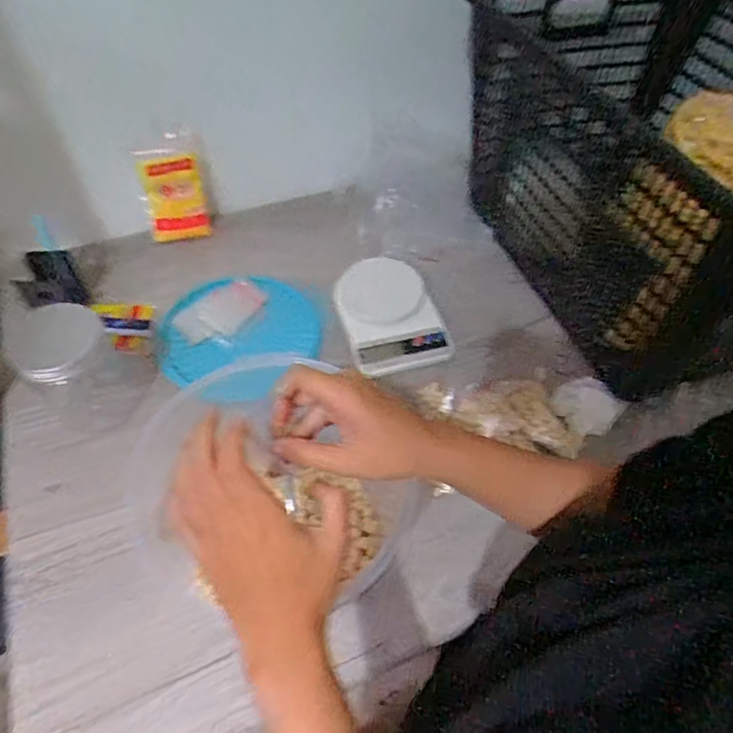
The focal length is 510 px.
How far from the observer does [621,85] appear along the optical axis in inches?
32.65

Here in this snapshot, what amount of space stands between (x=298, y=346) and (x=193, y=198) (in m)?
0.30

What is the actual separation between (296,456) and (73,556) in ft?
1.13

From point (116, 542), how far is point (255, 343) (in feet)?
0.93

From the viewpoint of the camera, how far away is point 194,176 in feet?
2.44

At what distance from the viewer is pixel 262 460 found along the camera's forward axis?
332 mm

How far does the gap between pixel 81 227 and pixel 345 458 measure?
2.056 ft

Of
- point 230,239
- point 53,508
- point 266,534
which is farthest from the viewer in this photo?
point 230,239

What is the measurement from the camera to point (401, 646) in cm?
48.3

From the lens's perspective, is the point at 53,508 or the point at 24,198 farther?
the point at 24,198

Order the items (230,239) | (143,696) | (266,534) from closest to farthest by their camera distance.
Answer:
(266,534)
(143,696)
(230,239)

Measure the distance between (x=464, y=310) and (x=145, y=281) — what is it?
462 millimetres

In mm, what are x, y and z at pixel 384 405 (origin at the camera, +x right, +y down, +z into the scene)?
(12, 26, 336)

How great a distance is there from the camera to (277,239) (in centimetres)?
82.7

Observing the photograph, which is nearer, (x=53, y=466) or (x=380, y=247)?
(x=53, y=466)

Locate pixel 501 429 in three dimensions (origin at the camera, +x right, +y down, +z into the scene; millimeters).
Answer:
(157, 72, 593)

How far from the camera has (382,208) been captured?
2.645 ft

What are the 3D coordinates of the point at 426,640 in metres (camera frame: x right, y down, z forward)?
(0.057, 0.261, 0.487)

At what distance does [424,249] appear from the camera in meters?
0.81

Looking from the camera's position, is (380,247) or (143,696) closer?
(143,696)

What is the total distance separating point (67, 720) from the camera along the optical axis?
43.8cm

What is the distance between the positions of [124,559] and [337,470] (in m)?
0.34

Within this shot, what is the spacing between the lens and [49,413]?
587mm
